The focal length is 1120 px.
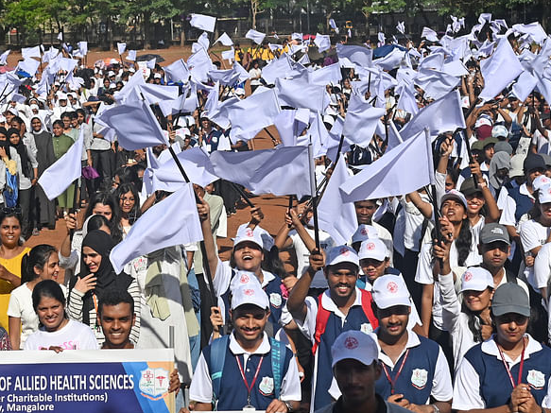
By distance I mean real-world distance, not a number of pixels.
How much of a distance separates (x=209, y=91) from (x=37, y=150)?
2.66m

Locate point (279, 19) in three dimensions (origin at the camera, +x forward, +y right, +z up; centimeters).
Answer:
(6930, 22, 1152)

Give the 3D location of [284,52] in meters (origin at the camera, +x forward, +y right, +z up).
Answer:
(27.51, 0.23, 3.76)

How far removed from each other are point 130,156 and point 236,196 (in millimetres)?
1546

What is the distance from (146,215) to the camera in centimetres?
627

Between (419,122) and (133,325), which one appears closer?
(133,325)

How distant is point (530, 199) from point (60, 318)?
13.9ft

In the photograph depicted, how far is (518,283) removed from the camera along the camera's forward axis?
622 cm

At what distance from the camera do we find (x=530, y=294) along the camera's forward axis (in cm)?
700

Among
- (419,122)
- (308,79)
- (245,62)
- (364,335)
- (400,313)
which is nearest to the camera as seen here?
(364,335)

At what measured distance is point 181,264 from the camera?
6.73 meters

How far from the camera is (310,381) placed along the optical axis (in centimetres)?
568

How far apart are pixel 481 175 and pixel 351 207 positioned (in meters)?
2.28

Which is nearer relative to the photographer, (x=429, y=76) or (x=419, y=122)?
(x=419, y=122)

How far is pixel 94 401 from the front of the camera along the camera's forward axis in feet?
16.3

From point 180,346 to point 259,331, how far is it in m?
0.97

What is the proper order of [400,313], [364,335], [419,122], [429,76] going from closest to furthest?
[364,335]
[400,313]
[419,122]
[429,76]

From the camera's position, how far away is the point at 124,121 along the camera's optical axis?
27.7 feet

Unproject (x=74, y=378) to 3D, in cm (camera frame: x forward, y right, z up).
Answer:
(496, -90, -77)

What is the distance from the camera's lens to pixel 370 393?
4.16 m

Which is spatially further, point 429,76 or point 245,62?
point 245,62

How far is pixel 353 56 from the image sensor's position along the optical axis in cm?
1974

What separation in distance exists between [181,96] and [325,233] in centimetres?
698
